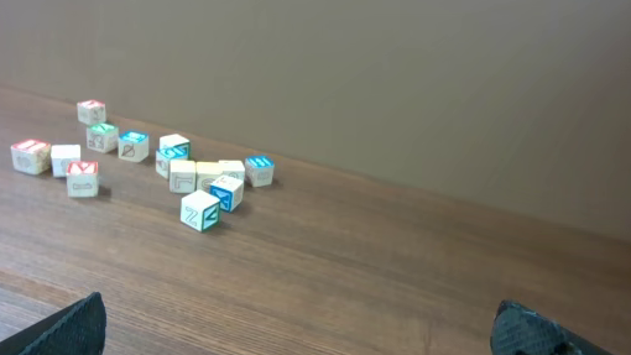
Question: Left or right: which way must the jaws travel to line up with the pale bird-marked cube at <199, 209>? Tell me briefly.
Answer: Left!

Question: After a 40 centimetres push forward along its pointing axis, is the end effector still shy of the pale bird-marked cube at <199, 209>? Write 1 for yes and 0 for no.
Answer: 0

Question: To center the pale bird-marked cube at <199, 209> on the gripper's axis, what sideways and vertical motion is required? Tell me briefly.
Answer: The gripper should go 10.6 centimetres left and 13.9 centimetres down.

